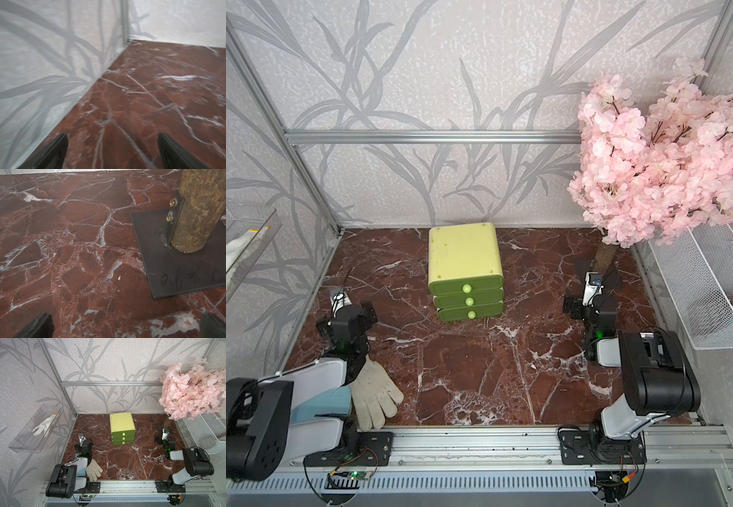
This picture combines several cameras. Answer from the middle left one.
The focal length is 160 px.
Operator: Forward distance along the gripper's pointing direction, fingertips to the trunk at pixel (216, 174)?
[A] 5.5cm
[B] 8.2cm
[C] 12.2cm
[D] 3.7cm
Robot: B
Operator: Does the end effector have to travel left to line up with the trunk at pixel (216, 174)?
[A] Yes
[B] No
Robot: B
